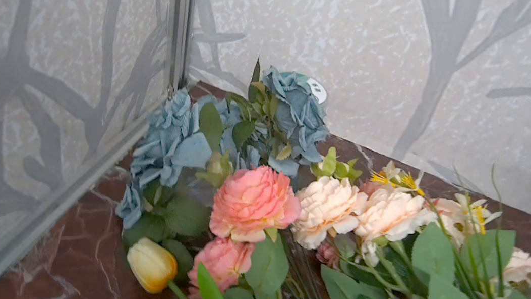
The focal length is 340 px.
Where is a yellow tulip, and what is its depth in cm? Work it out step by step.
Position in the image: (151, 260)
Opposite edges: (132, 245), (169, 282)
Apparent size = √((169 - 132)² + (282 - 245)²) = 52 px
Physical size ≈ 4.2 cm
Distance from the camera = focal length × physical size / apparent size = 340 × 4.2 / 52 = 27.5 cm
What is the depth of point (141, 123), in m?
0.562
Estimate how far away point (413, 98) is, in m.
0.494
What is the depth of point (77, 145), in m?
0.446
